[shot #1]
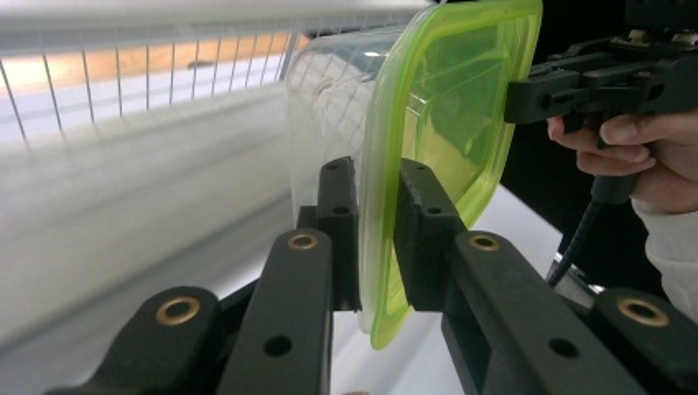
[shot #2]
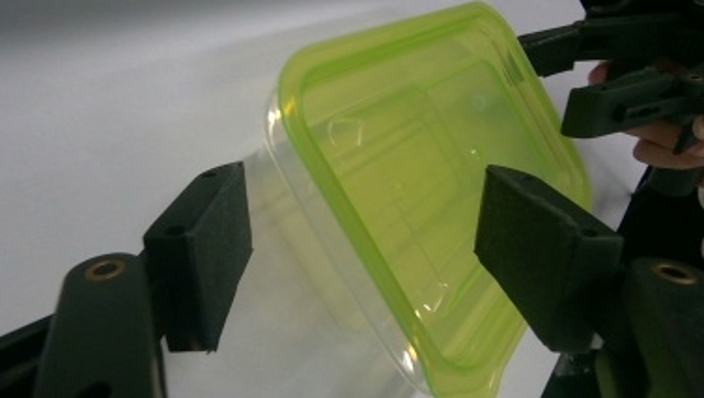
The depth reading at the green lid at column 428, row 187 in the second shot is 205mm.
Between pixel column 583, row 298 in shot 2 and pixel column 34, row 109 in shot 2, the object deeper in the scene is pixel column 34, row 109 in shot 2.
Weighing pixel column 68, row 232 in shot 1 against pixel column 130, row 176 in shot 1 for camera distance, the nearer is pixel column 68, row 232 in shot 1.
